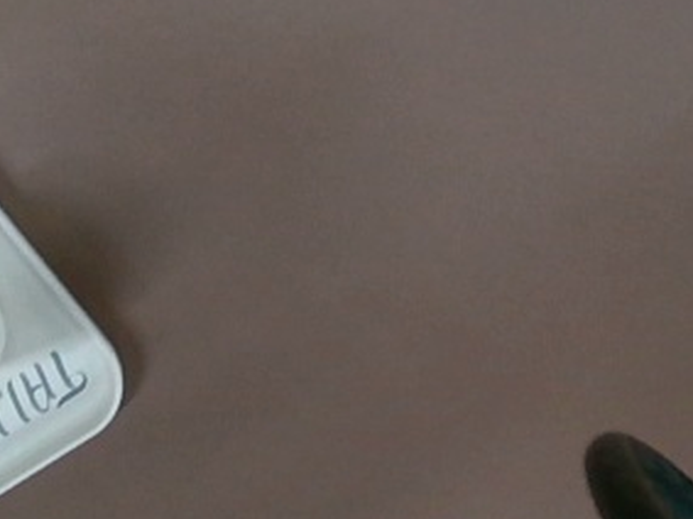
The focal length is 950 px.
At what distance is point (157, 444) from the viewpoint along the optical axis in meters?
0.471

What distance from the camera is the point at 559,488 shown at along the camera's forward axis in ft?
1.613

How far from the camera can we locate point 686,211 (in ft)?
1.467

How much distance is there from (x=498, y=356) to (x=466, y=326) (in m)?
0.023

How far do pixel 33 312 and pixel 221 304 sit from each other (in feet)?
0.287

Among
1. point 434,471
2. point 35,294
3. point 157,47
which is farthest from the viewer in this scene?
point 434,471

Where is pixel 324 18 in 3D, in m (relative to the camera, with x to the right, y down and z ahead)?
(-0.010, -0.105, 0.410)

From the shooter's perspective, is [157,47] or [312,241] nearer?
[157,47]

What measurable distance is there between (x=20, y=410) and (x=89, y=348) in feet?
0.158

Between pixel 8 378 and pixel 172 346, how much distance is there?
80 mm

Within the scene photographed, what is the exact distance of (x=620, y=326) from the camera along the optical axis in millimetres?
464

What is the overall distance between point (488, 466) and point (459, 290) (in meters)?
0.098

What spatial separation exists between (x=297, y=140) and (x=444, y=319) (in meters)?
0.112

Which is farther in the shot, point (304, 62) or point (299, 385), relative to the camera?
point (299, 385)

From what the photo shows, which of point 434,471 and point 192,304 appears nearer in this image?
point 192,304

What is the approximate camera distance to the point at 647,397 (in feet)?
1.567

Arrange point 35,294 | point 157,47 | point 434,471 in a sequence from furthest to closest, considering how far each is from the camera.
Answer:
point 434,471 > point 35,294 > point 157,47

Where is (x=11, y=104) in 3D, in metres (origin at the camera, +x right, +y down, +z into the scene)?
(-0.147, -0.068, 0.414)

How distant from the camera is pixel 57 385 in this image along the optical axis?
0.456m

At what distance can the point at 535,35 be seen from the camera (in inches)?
16.42

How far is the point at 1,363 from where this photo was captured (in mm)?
452

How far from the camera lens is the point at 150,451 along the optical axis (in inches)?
18.58

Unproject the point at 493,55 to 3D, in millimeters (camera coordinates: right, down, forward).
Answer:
(65, -91, 419)
